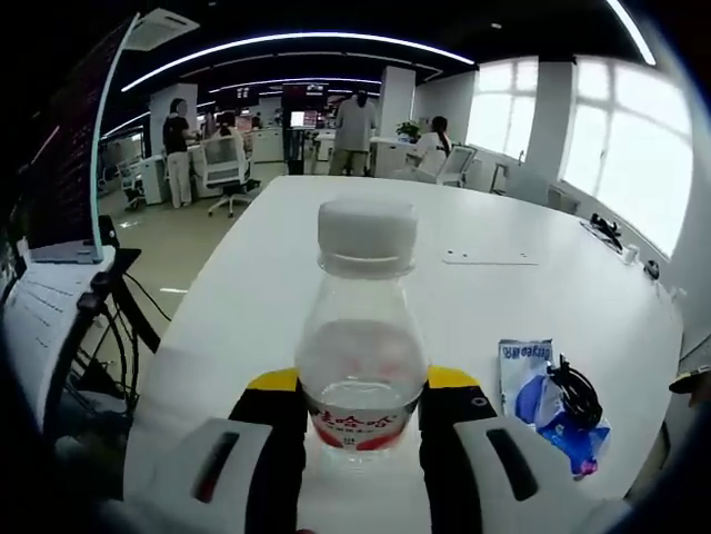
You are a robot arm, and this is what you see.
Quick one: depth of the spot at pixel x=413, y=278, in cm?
About 38.4 cm from the camera.
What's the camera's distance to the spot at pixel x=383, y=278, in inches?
About 2.7 in.
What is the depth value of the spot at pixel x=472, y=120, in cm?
That's 358.8 cm.
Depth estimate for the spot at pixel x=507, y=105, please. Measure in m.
That's 2.628 m.
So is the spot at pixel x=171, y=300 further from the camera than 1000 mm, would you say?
yes
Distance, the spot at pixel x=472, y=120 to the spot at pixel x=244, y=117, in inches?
roughly 156.9 in
